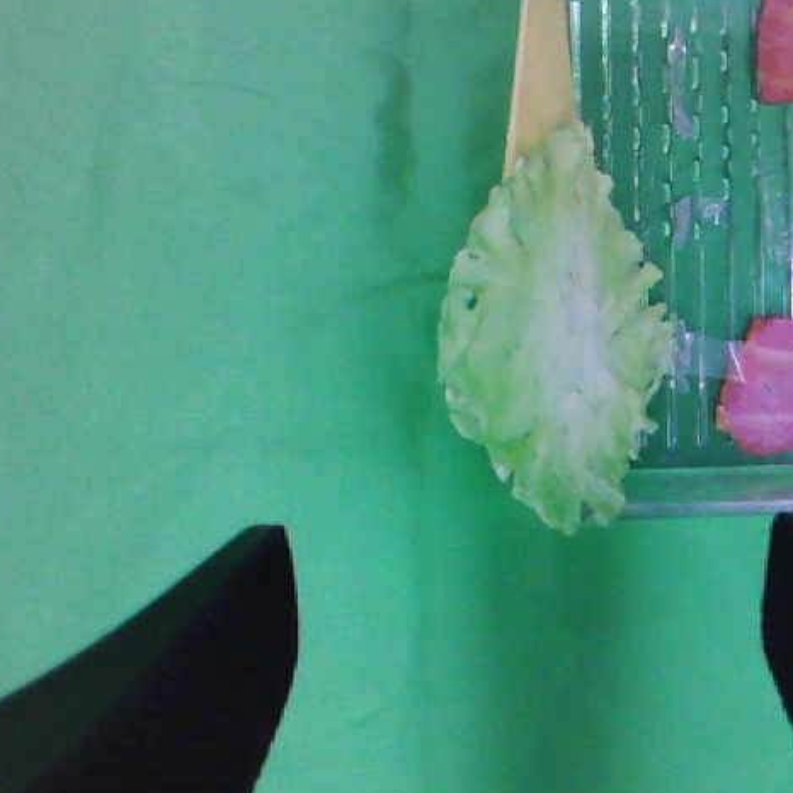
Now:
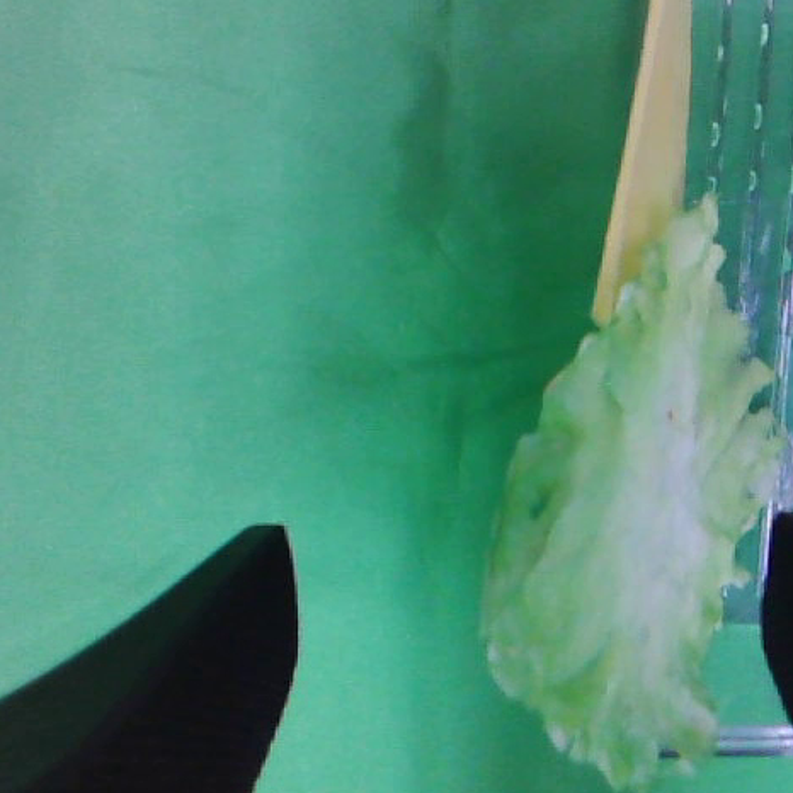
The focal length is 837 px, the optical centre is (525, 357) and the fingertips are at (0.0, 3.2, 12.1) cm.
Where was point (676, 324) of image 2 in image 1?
[568, 207]
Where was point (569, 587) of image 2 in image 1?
[501, 371]
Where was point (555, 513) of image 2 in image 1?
[485, 310]
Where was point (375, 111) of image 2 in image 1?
[358, 102]
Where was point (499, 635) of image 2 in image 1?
[451, 384]
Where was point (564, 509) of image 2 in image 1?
[491, 310]
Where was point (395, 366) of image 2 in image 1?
[384, 283]
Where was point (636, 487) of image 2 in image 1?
[545, 313]
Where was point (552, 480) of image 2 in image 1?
[480, 285]
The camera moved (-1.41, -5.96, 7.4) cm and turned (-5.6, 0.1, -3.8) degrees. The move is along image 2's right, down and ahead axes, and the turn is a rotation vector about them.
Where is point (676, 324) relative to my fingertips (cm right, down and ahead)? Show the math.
Same point in image 1: (568, 207)
Lens distortion: small
With the camera's turn undone = (568, 207) rotated by (5.6, -0.1, 3.8) degrees = (580, 124)
Parallax in y = 124 - 324 = -200 px
Pixels from centre = 124 - 357 = -233 px
Depth = (focal length × move down - pixels from centre × move ahead) / parallax = (837 × (-5.96) - (-233) × 7.4) / (-200) = (-4988.52 - (-1724.2)) / (-200) = -3264.32 / (-200) = 16.3 cm
Right of the camera = (x - centre x) × depth / focal length = (676 - 525) × 16.3 / 837 = 2.9 cm
Down from the camera = (y - centre y) × depth / focal length = (324 - 357) × 16.3 / 837 = -0.6 cm
From the fingertips = (right, down, depth) - fingertips = (2.9, -0.6, 16.3) - (0.0, 3.2, 12.1) = (2.9, -3.8, 4.2) cm
Would closing now pinch that exact spot? no
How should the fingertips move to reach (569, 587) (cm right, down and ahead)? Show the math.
Same point in image 1: (501, 371)
Lens distortion: small
With the camera's turn undone = (501, 371) rotated by (5.6, -0.1, 3.8) degrees = (501, 287)
Parallax in y = 287 - 587 = -300 px
Pixels from centre = 287 - 357 = -70 px
Depth = (focal length × move down - pixels from centre × move ahead) / parallax = (837 × (-5.96) - (-70) × 7.4) / (-300) = (-4988.52 - (-518)) / (-300) = -4470.52 / (-300) = 14.9 cm
Right of the camera = (x - centre x) × depth / focal length = (569 - 525) × 14.9 / 837 = 0.8 cm
Down from the camera = (y - centre y) × depth / focal length = (587 - 357) × 14.9 / 837 = 4.1 cm
From the fingertips = (right, down, depth) - fingertips = (0.8, 4.1, 14.9) - (0.0, 3.2, 12.1) = (0.8, 0.9, 2.8) cm
Would closing now pinch that exact spot? no
